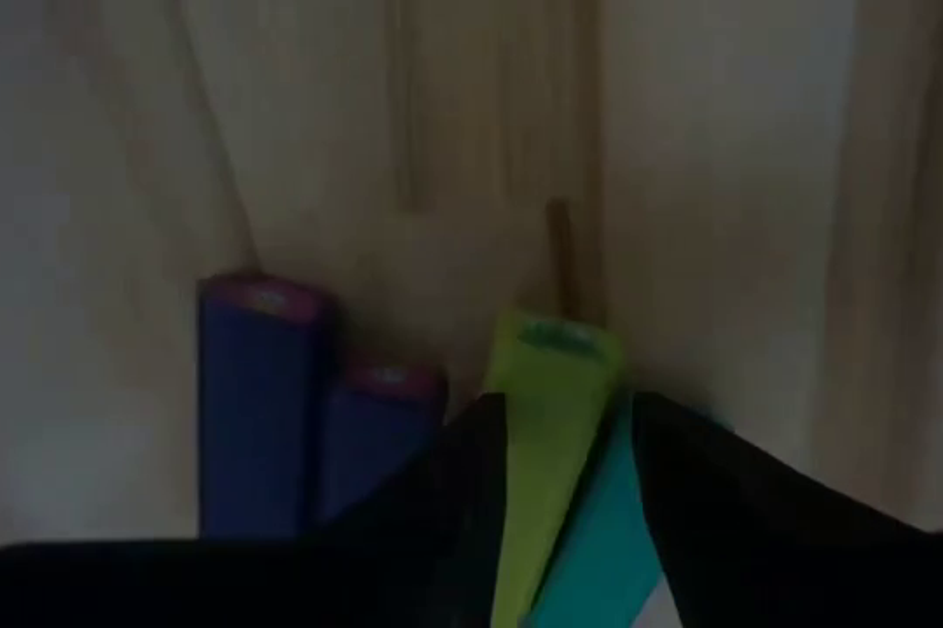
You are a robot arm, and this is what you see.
Determine the left-right offset of the lime green block near [545, 410] from the fingertips.
Answer: Left by 5 millimetres.
Find the distance between the lime green block near [545, 410] and the camera.
Answer: Approx. 107 millimetres.
By how much, and which way, is the cyan block near [596, 545] off to the side of the gripper?
Answer: Right by 6 millimetres.
Camera frame question: should the TCP go up or down to point at the cyan block near [596, 545]?
Answer: Down.
